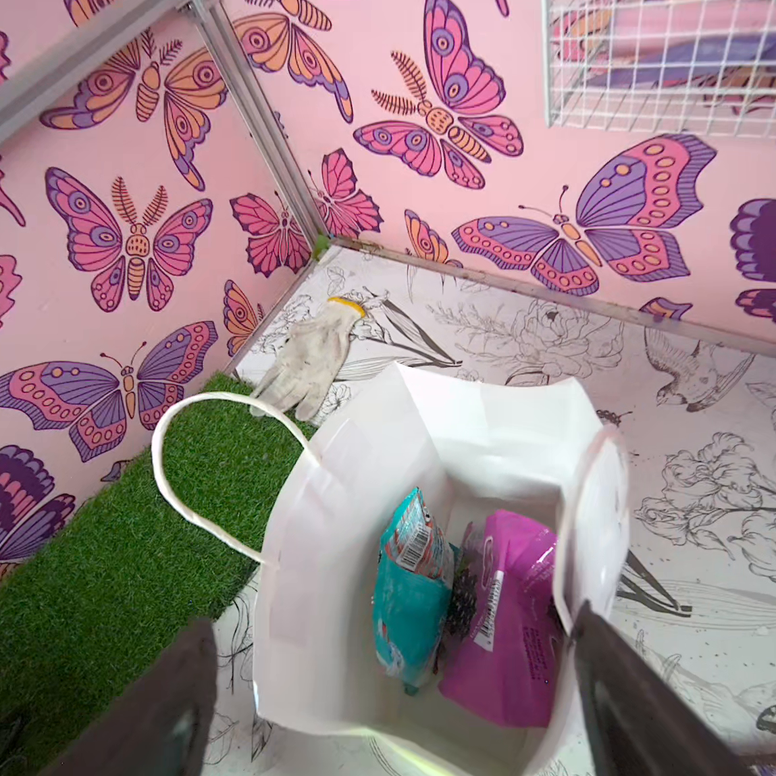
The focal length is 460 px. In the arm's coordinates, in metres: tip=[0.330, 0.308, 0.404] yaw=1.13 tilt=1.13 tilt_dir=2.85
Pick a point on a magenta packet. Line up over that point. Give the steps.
Magenta packet: at (507, 619)
Spot straight below the gripper: (513, 717)
Gap right in the image ≈ 0.004 m
Gap up in the image ≈ 0.052 m
Image right, in the arm's axes = (cos(yaw), sin(yaw)) = (cos(1.13), sin(1.13)) = (0.427, 0.904)
Image up, in the arm's axes = (-sin(yaw), cos(yaw)) = (-0.904, 0.427)
Move = gap right × image right + gap up × image up = 0.004 × (0.427, 0.904) + 0.052 × (-0.904, 0.427) = (-0.045, 0.026) m
Goal = tip + move = (0.330, 0.308) + (-0.045, 0.026) = (0.285, 0.334) m
Distance to move = √((-0.045)² + 0.026²) = 0.052 m
Lined up before moving (within 0.02 m)? 0.052 ≥ 0.02, so no
